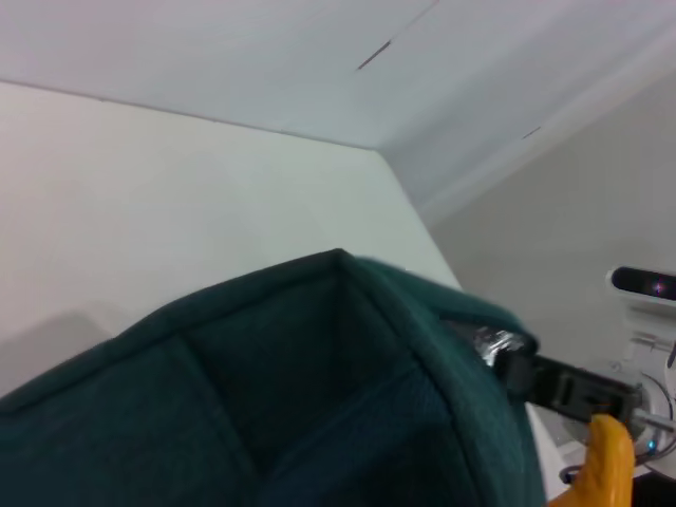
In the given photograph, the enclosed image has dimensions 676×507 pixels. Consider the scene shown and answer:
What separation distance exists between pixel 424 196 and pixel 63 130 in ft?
2.896

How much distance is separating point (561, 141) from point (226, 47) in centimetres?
104.0

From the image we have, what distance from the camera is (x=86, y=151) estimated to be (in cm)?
42.4

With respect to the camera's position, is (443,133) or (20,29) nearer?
(20,29)

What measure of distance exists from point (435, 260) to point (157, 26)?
0.524 metres

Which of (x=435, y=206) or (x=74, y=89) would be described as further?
(x=435, y=206)

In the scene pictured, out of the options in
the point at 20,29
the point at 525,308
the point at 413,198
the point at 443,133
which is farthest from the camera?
the point at 525,308

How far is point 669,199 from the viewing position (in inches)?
51.21

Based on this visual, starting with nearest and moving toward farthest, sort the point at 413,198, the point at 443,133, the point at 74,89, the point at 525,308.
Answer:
the point at 74,89 → the point at 443,133 → the point at 413,198 → the point at 525,308

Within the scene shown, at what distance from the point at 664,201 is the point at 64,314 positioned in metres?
1.264

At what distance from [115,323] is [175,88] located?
8.39 inches

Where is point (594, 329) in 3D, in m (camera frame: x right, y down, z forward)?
(0.556, 0.153, 1.372)

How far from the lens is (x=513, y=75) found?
2.769 feet

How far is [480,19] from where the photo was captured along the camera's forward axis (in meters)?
0.640

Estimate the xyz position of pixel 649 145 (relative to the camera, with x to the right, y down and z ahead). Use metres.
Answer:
(0.639, -0.224, 1.308)

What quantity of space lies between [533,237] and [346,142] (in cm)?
76.0

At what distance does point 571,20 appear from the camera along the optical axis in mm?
759

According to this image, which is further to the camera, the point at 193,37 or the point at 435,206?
the point at 435,206

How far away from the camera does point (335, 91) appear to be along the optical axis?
2.088ft

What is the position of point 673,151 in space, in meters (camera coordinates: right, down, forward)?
(0.680, -0.209, 1.292)

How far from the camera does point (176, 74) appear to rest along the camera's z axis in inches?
18.93

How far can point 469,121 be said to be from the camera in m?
0.940

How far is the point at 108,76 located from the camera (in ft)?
1.456
